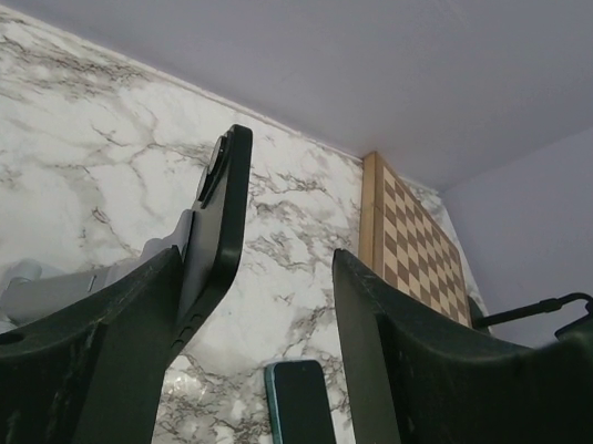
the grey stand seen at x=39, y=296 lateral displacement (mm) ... left by 110
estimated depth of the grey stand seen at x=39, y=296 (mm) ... 212
